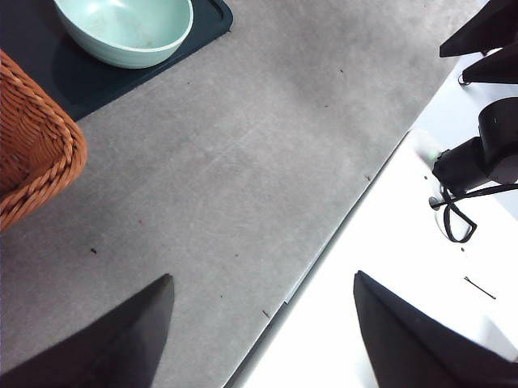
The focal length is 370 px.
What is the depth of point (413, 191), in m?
0.48
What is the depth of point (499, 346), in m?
0.45
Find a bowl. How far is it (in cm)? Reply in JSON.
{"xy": [130, 34], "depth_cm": 37.9}
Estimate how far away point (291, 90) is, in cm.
45.6
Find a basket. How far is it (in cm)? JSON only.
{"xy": [42, 143], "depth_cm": 26.7}
